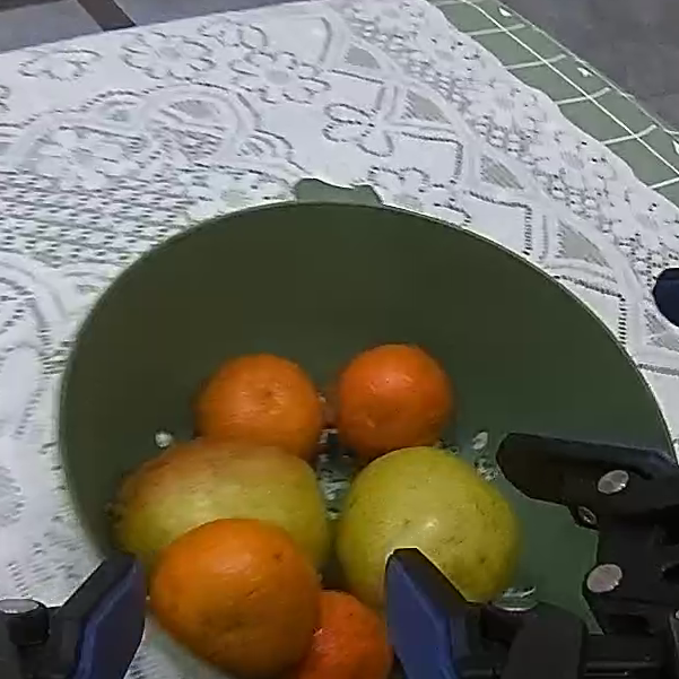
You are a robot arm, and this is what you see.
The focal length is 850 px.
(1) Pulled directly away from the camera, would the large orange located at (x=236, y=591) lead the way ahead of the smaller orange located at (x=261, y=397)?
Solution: no
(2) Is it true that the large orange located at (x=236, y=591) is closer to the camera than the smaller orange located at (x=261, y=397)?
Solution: yes
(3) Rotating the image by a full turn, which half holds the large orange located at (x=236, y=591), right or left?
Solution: left
